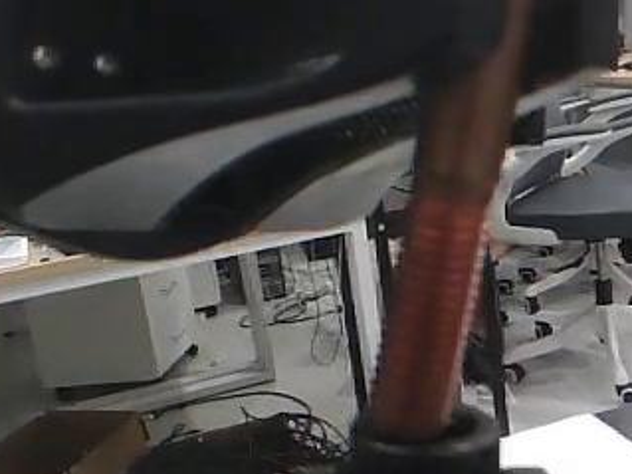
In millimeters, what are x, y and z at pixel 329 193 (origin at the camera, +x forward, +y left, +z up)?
(149, -2, 7)

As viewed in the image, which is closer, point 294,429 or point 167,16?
point 167,16

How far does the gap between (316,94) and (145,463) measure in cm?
223.6

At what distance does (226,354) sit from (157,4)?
3149mm

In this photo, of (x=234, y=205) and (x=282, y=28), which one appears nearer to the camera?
(x=282, y=28)

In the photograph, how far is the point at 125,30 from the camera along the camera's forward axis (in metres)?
0.13

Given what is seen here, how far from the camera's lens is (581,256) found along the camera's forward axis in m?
2.98

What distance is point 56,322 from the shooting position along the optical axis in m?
3.12

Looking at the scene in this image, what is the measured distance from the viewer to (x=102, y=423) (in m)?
2.36

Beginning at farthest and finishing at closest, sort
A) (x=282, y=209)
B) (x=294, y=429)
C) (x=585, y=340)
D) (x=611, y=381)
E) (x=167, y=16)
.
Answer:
(x=585, y=340)
(x=611, y=381)
(x=294, y=429)
(x=282, y=209)
(x=167, y=16)

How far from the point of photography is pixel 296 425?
7.506 feet

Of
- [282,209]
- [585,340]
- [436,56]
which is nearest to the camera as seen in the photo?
[436,56]

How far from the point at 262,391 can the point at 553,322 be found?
923mm

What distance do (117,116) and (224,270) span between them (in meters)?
3.55

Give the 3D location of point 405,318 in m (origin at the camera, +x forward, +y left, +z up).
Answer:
(0.103, -0.009, -0.009)

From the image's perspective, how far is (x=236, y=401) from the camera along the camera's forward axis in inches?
113.52

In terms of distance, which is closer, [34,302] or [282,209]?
[282,209]

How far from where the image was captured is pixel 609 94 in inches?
127.08

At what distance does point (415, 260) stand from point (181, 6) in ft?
0.16

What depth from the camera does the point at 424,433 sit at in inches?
4.06

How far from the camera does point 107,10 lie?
0.439 feet

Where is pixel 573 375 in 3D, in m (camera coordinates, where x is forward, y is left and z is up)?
(2.696, -0.732, -0.395)

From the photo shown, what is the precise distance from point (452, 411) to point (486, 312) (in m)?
2.38
